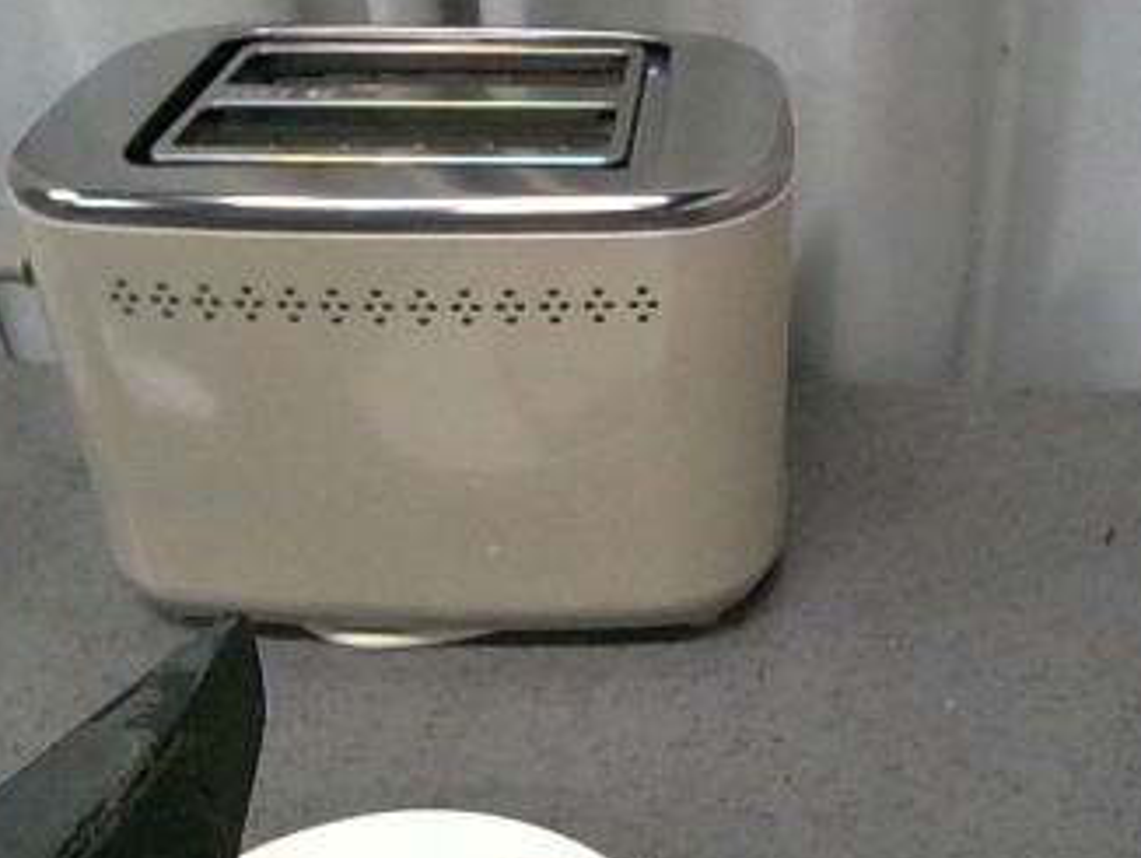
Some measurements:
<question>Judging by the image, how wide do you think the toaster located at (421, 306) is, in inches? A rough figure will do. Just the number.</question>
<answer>9</answer>
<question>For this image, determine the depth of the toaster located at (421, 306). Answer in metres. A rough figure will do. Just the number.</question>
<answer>0.42</answer>
